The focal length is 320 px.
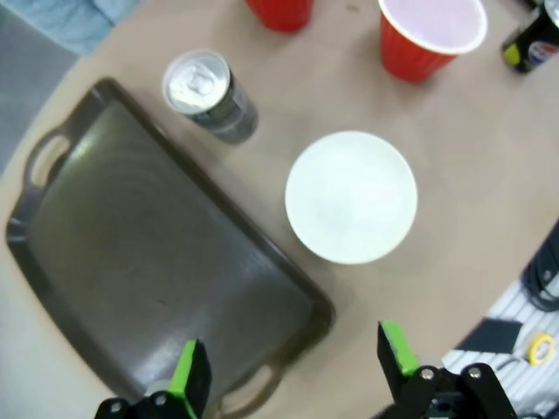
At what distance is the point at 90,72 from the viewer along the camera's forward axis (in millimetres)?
319

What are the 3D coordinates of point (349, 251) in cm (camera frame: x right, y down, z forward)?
(6.5, 3.0, 26.0)

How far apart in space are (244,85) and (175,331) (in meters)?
0.27

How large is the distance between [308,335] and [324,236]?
11.5 cm

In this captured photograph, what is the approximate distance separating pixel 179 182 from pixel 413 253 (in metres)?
0.26

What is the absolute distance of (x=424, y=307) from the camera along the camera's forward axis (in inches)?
12.39

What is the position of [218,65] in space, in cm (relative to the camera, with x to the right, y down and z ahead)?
(-4.0, -11.3, 21.8)

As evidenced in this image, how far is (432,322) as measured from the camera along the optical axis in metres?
0.31

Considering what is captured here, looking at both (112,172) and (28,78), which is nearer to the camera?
(112,172)

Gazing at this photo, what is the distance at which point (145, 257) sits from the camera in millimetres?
306

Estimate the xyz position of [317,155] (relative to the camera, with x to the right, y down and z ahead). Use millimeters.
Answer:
(38, -51, 262)

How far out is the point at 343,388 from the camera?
318 millimetres

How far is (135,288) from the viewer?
0.31 m

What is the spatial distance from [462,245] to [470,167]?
9.0 centimetres

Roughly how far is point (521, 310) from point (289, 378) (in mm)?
370

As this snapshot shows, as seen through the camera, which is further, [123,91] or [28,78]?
[28,78]

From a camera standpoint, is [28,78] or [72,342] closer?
[72,342]

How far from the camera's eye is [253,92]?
0.32 m

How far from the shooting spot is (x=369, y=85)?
1.026 feet

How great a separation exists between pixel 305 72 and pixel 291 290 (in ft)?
0.75

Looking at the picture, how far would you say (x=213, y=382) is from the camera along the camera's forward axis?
1.007 ft
